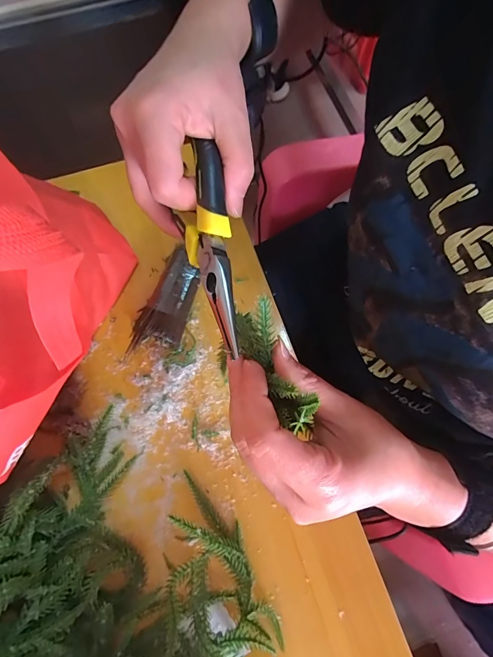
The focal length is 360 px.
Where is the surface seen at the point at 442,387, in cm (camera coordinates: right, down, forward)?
(11.9, 3.6, 21.8)

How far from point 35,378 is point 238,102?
0.727 ft

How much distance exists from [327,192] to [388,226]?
0.282 m

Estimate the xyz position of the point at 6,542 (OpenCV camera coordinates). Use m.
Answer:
(-0.169, 0.151, 0.251)

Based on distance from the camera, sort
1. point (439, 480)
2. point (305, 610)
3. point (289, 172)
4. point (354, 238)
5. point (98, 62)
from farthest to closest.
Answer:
point (98, 62), point (289, 172), point (305, 610), point (354, 238), point (439, 480)

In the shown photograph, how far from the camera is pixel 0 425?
0.192 m

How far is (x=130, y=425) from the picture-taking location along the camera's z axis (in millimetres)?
332

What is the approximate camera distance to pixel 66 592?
256 mm

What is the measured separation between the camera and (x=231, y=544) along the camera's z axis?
283mm

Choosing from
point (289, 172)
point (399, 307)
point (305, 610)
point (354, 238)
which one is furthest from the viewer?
point (289, 172)

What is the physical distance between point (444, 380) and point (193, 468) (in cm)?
22.0

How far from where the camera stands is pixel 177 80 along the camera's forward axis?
18.5 cm

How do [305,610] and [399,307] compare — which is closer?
[399,307]

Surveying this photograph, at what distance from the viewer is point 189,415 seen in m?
0.337

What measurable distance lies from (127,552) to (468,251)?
12.53 inches

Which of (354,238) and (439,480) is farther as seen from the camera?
(354,238)

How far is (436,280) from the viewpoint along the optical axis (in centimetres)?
20.4

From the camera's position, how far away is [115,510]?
31.0 centimetres

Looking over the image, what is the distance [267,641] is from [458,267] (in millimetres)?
281

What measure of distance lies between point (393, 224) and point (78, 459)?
30.7cm

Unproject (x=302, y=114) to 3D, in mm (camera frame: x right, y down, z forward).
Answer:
(178, -681, 1141)

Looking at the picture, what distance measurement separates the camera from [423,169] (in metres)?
0.199
